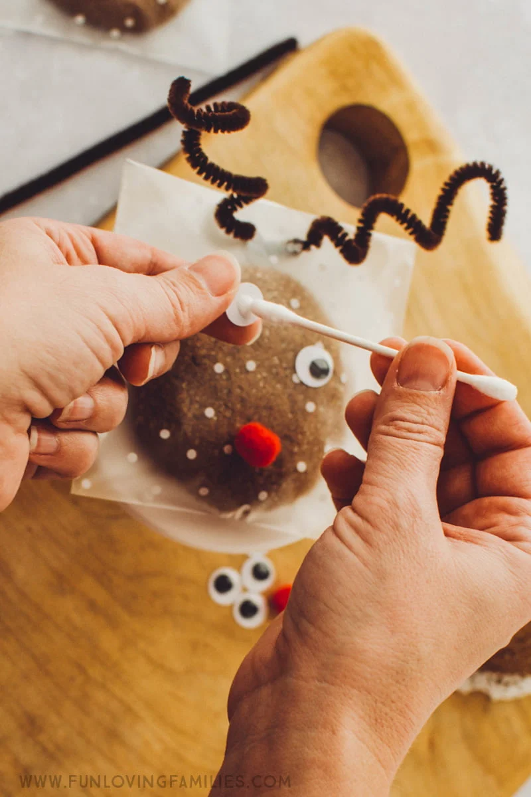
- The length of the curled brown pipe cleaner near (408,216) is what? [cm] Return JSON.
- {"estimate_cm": 6.5}
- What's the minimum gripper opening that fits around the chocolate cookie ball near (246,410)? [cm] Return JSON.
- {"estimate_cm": 6.1}
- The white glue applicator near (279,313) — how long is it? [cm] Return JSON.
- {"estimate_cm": 7.2}
